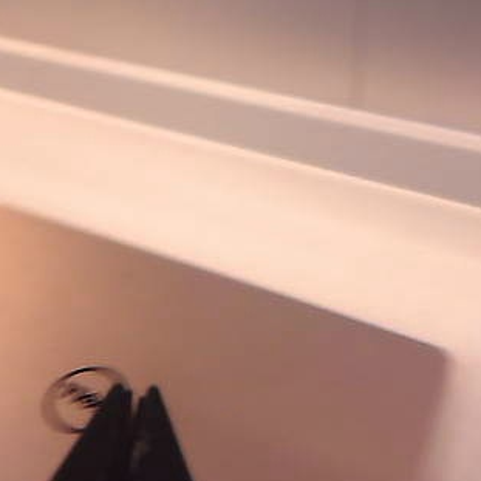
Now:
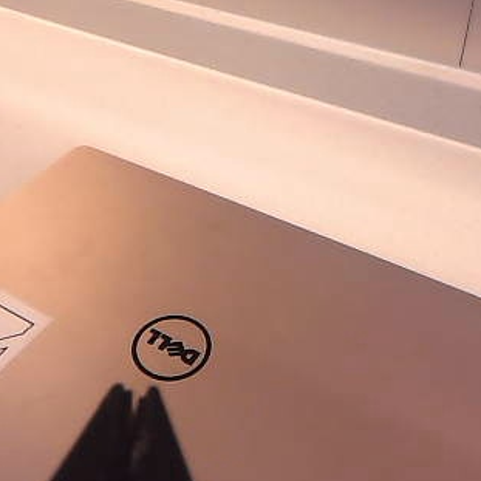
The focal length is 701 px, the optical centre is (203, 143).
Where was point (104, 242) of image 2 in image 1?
[20, 298]
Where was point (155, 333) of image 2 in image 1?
[69, 386]
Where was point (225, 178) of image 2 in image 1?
[141, 227]
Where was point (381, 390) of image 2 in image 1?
[286, 421]
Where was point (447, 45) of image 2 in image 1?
[342, 89]
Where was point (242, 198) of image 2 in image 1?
[157, 246]
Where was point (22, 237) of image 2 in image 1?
out of view
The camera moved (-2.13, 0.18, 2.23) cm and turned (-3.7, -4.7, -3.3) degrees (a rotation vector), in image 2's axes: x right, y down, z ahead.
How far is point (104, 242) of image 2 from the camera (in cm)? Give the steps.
Match in image 1: (20, 298)
Lens distortion: small
Corrected for the turn = (20, 298) rotated by (3.7, 4.7, 3.3) degrees = (75, 240)
Shift in x = 75 - 104 = -29 px
Pixels from centre = 75 - 203 = -128 px
Depth = (focal length * move right - pixels from centre * move ahead) / shift = (701 * (-2.13) - (-128) * 2.23) / (-29) = (-1493.13 - (-285.44)) / (-29) = -1207.69 / (-29) = 41.6 cm
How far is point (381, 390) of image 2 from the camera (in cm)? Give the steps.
Match in image 1: (286, 421)
Lens distortion: small
Corrected for the turn = (286, 421) rotated by (3.7, 4.7, 3.3) degrees = (328, 379)
Shift in x = 328 - 381 = -53 px
Pixels from centre = 328 - 203 = 125 px
Depth = (focal length * move right - pixels from centre * move ahead) / shift = (701 * (-2.13) - 125 * 2.23) / (-53) = (-1493.13 - 278.75) / (-53) = -1771.88 / (-53) = 33.4 cm
